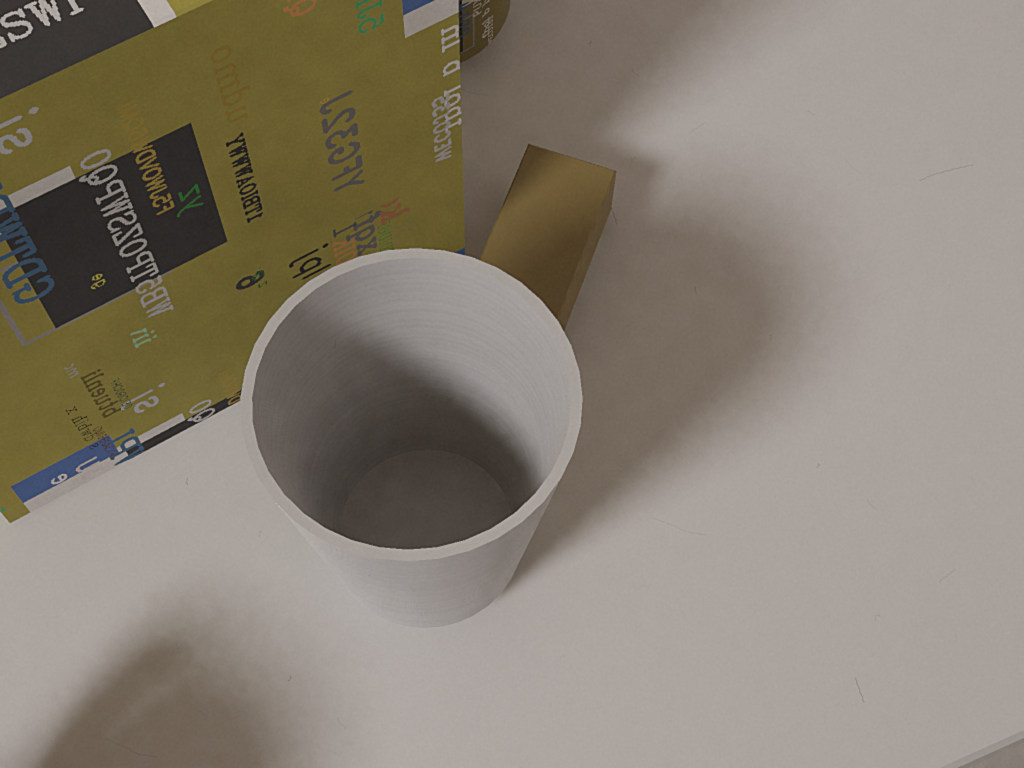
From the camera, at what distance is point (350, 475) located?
1.637ft

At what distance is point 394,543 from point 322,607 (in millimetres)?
31

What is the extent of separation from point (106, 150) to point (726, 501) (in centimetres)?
23.7

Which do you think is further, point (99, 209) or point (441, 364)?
point (441, 364)

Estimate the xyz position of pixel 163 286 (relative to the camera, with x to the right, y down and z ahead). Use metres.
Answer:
(-0.099, -0.028, 0.437)

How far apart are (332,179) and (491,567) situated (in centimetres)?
11.9

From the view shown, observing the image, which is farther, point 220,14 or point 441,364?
point 441,364

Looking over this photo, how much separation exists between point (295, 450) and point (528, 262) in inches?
4.50

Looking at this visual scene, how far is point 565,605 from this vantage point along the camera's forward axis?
495 mm

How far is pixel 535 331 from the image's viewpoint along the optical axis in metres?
0.422

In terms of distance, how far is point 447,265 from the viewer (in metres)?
0.422

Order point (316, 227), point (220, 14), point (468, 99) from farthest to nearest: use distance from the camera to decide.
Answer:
point (468, 99) > point (316, 227) > point (220, 14)

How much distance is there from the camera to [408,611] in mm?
462

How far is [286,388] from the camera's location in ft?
1.412

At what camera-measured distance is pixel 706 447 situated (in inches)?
20.40

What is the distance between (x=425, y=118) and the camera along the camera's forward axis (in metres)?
0.440

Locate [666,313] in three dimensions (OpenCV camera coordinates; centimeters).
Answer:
(5.4, -2.5, 53.9)

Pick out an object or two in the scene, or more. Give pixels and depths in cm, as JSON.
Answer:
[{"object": "cup", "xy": [413, 426], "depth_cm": 49.8}]
